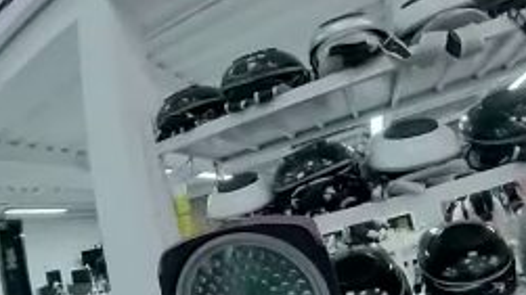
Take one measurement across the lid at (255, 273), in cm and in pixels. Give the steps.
Real span ≈ 25.9 cm
Edge pixels: (160, 266), (336, 280)
Span in the image = √((336 − 160)² + (280 − 266)²) = 177 px
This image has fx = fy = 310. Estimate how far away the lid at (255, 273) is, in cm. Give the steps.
Depth = focal length × real span / span in the image = 310 × 25.9 / 177 = 45.4 cm
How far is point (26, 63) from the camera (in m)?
1.699
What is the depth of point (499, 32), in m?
0.714
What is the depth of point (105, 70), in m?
1.317
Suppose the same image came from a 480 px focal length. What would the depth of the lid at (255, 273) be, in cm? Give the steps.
Depth = focal length × real span / span in the image = 480 × 25.9 / 177 = 70.2 cm
